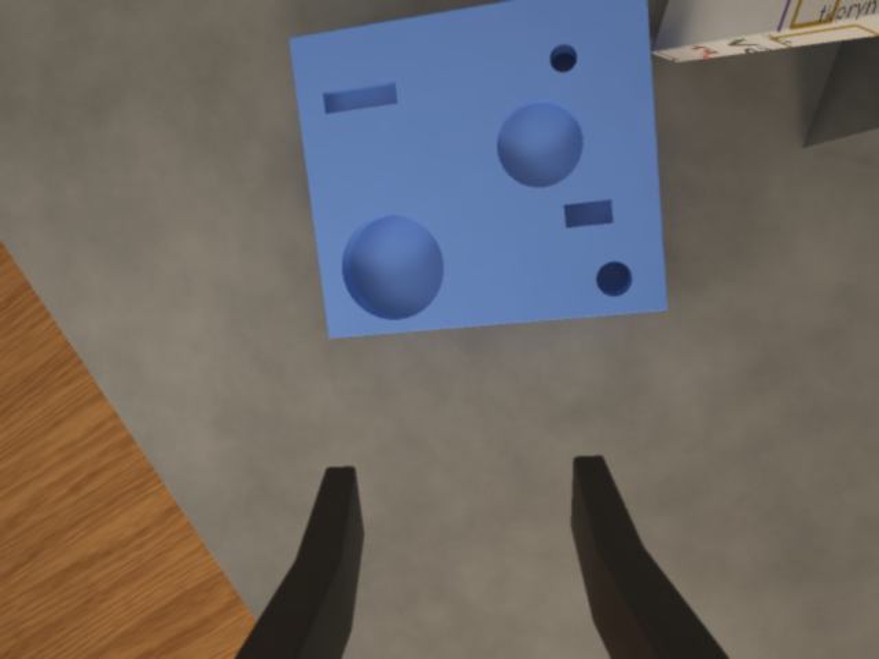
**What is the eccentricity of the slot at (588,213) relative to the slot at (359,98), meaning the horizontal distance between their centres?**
11.5 cm.

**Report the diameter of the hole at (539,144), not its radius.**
3.7 cm.

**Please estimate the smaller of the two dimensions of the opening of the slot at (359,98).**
0.9 cm.

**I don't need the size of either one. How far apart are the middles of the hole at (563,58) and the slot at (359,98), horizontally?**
9.1 cm.

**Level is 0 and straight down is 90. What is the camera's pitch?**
76 deg.

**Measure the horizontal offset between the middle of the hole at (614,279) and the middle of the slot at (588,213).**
3.1 cm.

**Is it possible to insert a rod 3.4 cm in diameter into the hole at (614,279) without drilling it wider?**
Nope.

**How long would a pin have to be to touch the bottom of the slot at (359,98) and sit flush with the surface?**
0.5 cm.

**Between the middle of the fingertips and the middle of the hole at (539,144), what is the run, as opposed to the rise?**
8.9 cm.

